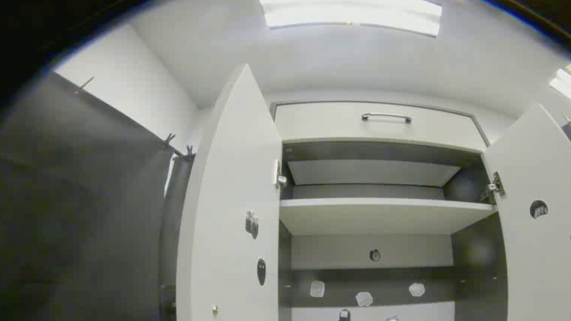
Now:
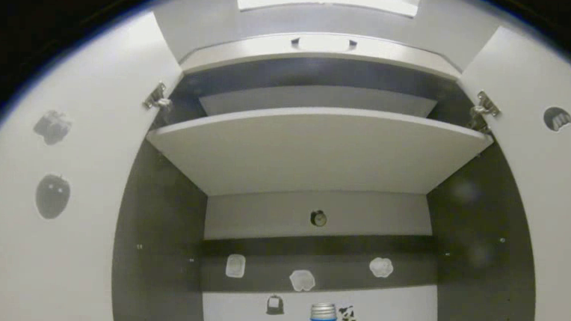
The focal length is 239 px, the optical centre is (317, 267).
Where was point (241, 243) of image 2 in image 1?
[321, 273]
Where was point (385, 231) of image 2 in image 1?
[420, 264]
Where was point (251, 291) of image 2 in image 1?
[327, 306]
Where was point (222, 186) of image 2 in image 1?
[307, 231]
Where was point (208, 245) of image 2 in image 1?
[296, 273]
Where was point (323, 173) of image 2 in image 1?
[381, 226]
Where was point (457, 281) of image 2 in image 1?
[468, 299]
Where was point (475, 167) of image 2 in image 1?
[484, 224]
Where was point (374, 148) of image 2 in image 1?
[418, 216]
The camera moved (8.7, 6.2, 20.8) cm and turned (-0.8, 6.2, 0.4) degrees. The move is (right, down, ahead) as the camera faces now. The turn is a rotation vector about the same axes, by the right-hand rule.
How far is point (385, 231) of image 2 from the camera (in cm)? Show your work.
In image 1: (420, 264)
Lens distortion: too large to triangulate
Depth by eye ~ 46.5 cm
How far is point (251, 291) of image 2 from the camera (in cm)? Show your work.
In image 1: (327, 306)
Lens distortion: too large to triangulate
Depth by eye ~ 43.5 cm
